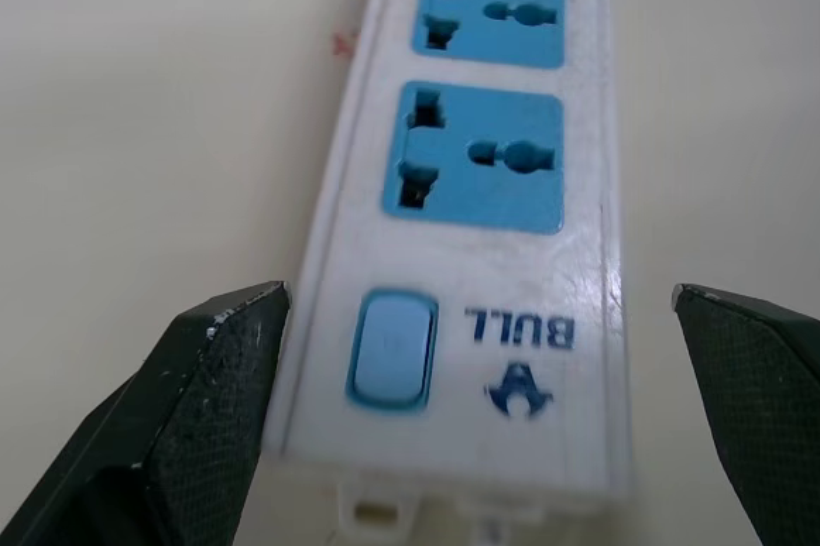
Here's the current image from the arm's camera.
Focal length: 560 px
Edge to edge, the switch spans 12 mm.
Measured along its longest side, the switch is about 18 mm.
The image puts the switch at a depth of 85 mm.
